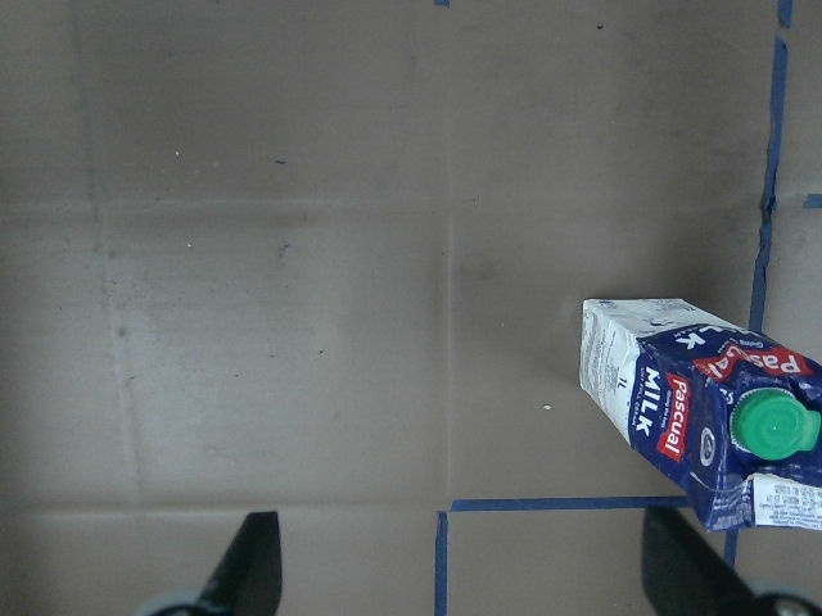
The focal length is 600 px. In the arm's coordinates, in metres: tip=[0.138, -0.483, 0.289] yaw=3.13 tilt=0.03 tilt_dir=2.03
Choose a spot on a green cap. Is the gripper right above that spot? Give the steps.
Green cap: pixel (772, 424)
Spot straight below the gripper: (427, 336)
Gap right in the image ~ 0.147 m
Gap up in the image ~ -0.009 m
Image right, in the arm's axes = (cos(yaw), sin(yaw)) = (cos(3.13), sin(3.13)) = (-1.000, 0.012)
Image up, in the arm's axes = (-sin(yaw), cos(yaw)) = (-0.012, -1.000)
Move = gap right * image right + gap up * image up = 0.147 * (-1.000, 0.012) + (-0.009) * (-0.012, -1.000) = (-0.147, 0.011) m
Target = tip + move = (0.138, -0.483) + (-0.147, 0.011) = (-0.009, -0.472) m
Length of the move = sqrt((-0.147)**2 + 0.011**2) = 0.147 m
Lined up (within 0.02 m)? 0.147 >= 0.02, so no
